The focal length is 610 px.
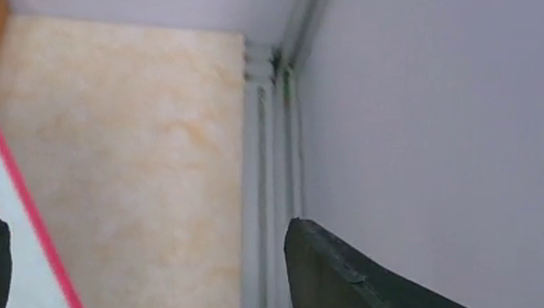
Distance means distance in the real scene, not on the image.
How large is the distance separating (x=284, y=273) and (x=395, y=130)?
9.36 inches

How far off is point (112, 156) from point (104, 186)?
0.136 feet

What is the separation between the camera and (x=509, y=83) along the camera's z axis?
36.8cm

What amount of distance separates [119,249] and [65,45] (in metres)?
0.289

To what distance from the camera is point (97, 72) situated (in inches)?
29.10

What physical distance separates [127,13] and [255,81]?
190 millimetres

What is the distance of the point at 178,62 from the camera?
30.34 inches

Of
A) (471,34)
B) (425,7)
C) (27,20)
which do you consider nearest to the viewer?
(471,34)

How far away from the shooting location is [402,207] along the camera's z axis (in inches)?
19.50

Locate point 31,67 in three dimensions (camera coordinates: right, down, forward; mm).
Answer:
(-302, -108, 723)

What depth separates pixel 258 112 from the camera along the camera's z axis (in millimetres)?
783

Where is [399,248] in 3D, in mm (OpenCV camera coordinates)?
(98, 75, 502)

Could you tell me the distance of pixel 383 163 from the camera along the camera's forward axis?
53.7 centimetres

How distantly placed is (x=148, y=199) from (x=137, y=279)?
3.65 inches

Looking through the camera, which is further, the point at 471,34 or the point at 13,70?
the point at 13,70

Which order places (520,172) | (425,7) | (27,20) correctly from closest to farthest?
(520,172)
(425,7)
(27,20)

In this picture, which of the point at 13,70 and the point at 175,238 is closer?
the point at 175,238

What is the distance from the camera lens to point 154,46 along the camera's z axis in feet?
2.544

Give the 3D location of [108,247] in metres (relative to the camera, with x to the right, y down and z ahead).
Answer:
(-0.175, 0.100, 0.629)

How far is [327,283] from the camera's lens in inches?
4.57

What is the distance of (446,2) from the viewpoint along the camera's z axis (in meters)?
0.442

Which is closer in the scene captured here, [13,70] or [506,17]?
[506,17]

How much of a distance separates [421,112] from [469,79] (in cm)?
6.5
